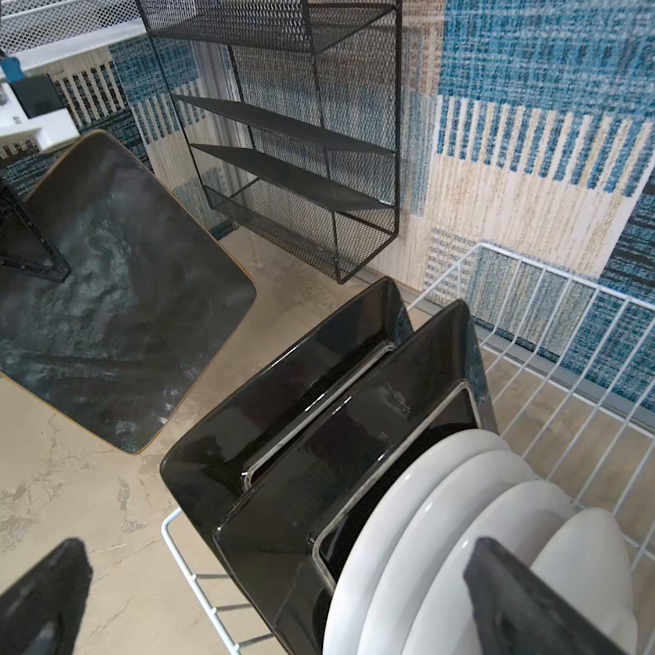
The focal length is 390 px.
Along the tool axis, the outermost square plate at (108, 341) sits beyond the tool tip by 0.259m.
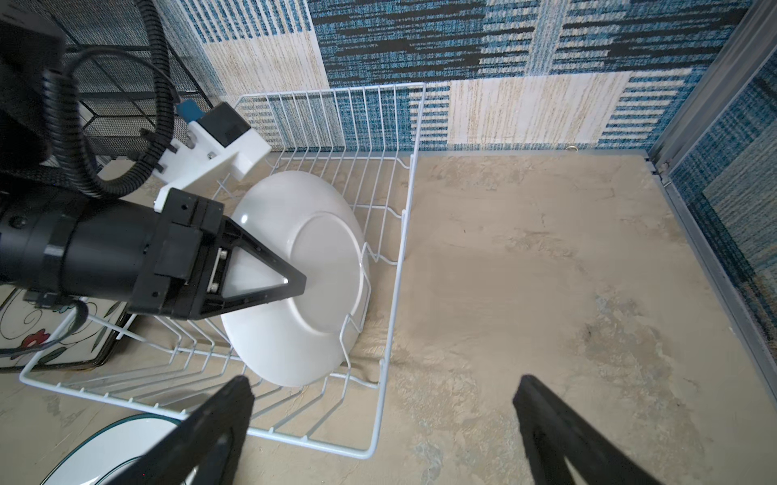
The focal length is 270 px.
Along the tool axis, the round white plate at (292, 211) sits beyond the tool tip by 0.177m.
